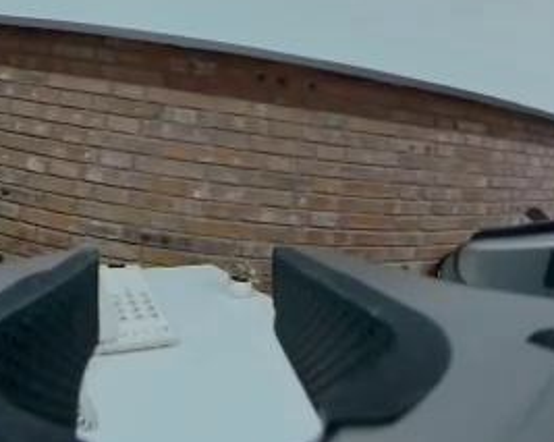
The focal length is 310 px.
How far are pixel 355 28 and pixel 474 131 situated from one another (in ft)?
2.540

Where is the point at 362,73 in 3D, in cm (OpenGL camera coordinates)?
(30.8, 47.0, -99.8)

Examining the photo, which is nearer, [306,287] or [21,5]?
[306,287]

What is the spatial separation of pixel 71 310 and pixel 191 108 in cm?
96.1

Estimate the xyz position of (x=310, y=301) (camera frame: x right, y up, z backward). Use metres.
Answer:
(0.009, -0.022, -0.092)

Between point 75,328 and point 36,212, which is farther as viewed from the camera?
point 36,212

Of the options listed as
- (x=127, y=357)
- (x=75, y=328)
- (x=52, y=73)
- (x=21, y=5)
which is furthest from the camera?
(x=52, y=73)

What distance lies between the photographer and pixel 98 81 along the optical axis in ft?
2.701

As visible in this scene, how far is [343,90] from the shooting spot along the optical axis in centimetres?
109.6

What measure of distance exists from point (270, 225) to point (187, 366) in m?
0.643

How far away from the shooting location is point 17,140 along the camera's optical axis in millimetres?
777

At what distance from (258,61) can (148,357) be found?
0.916m

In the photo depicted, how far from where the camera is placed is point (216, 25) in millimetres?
783

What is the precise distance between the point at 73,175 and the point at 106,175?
0.367 ft

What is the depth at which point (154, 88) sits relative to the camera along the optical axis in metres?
0.886

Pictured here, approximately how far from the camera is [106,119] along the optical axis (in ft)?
2.815

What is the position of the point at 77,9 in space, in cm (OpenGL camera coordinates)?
(-56.9, 59.1, -63.8)

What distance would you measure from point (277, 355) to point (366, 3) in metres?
1.065

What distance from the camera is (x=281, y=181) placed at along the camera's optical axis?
1077 millimetres

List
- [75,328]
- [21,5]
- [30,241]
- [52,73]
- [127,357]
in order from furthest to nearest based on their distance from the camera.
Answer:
[30,241]
[52,73]
[21,5]
[127,357]
[75,328]

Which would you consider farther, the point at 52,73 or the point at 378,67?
the point at 378,67

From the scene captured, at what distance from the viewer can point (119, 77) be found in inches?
33.15

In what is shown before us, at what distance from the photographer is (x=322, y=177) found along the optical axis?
1.123m
